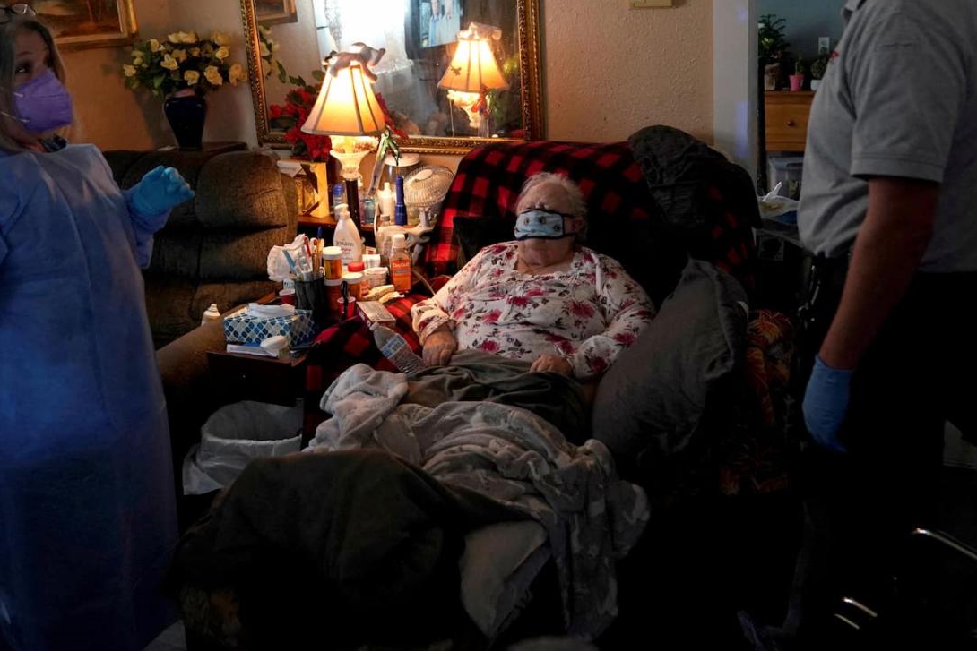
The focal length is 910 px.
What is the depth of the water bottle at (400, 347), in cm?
244.3
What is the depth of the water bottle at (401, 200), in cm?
321.3
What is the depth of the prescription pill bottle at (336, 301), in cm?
272.3
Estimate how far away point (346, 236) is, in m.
2.939
